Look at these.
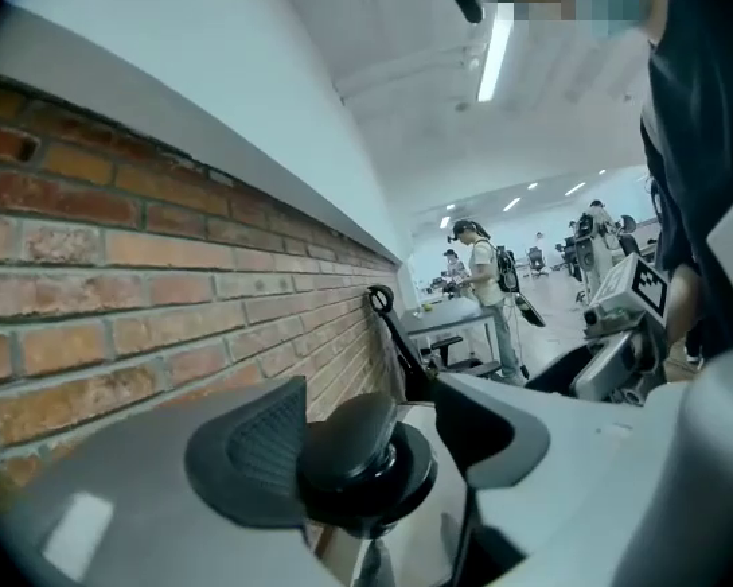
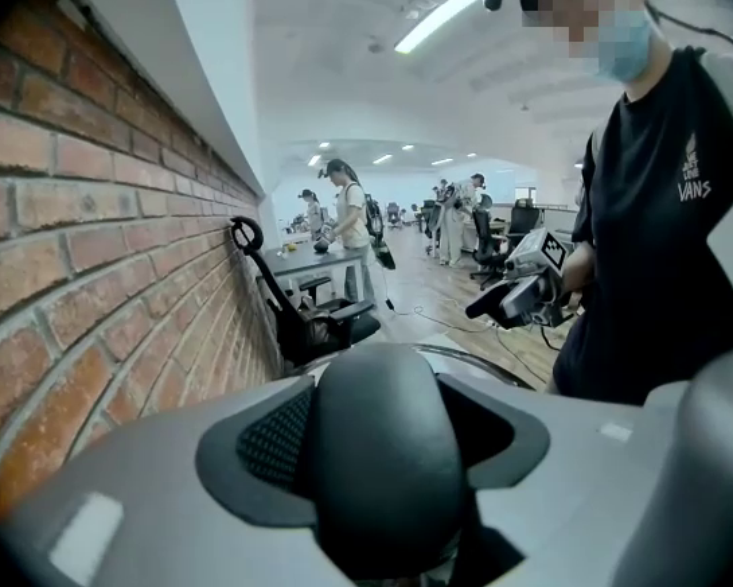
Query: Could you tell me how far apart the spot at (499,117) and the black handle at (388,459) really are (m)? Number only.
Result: 4.968
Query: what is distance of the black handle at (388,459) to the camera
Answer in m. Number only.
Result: 0.068
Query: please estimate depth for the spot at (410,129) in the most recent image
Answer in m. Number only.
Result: 2.479
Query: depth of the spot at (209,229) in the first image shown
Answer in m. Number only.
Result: 0.319
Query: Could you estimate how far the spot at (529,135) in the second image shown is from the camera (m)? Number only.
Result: 2.925
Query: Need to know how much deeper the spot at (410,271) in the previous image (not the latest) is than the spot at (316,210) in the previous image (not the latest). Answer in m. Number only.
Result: 2.284
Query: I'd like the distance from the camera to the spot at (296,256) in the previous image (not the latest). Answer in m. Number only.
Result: 0.594
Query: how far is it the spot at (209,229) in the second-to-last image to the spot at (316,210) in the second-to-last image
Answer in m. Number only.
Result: 0.360
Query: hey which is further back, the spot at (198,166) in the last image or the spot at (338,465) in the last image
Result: spot at (198,166) in the last image
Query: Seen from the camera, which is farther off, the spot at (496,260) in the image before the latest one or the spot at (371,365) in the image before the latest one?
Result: spot at (496,260) in the image before the latest one
